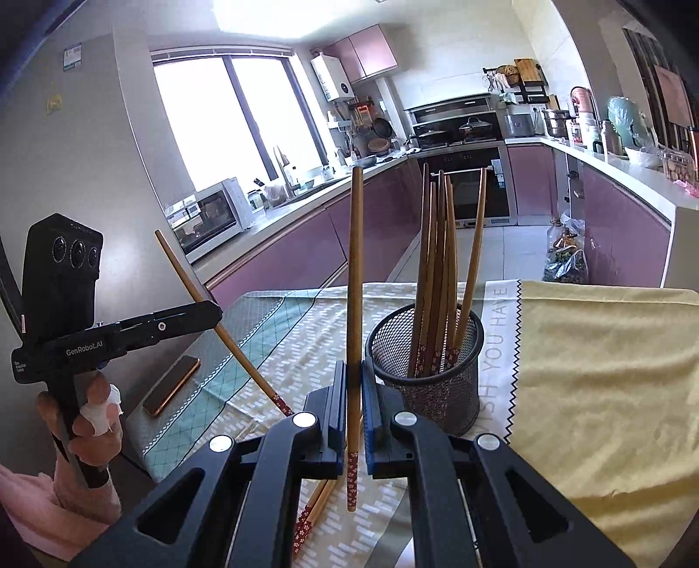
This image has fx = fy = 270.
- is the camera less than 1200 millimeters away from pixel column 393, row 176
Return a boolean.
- False
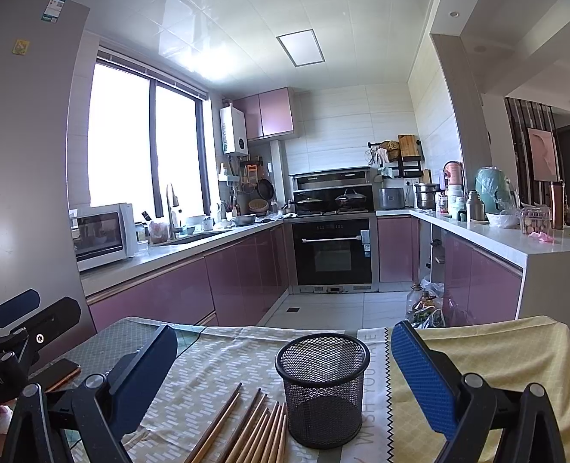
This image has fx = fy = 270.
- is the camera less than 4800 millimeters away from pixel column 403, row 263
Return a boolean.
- True
